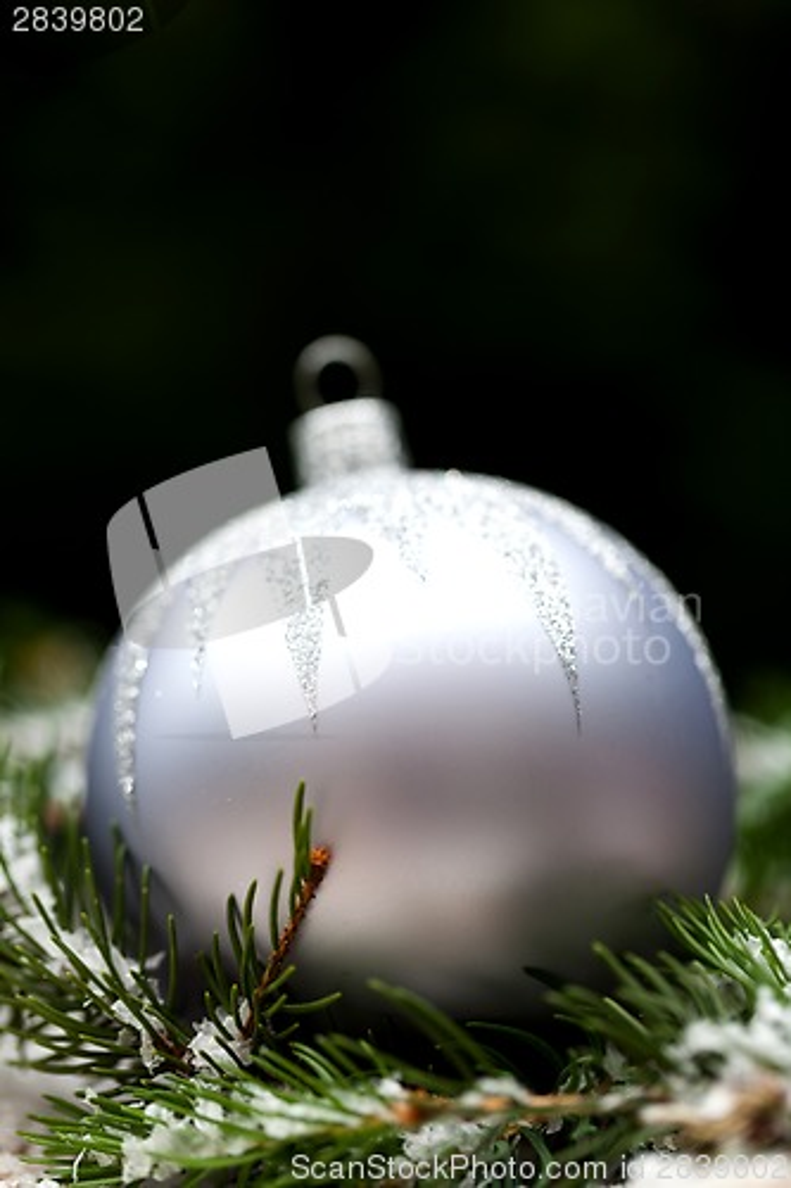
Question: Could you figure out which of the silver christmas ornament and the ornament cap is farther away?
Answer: The ornament cap.

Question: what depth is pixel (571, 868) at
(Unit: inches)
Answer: 7.8 inches.

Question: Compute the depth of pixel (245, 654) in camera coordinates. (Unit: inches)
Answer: 8.0 inches.

